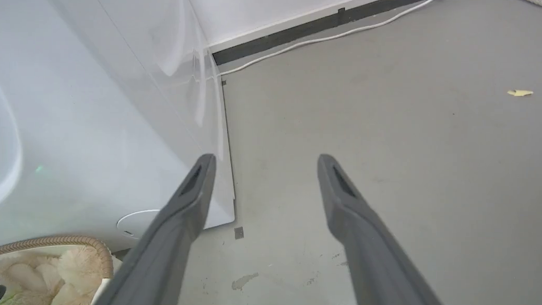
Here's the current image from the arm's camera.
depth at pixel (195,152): 0.342 m.
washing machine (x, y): (82,92)
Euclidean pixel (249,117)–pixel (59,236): 0.433 m.
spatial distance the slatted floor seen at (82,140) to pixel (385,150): Slatted floor not found.
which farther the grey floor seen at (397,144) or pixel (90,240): The grey floor seen at (397,144).
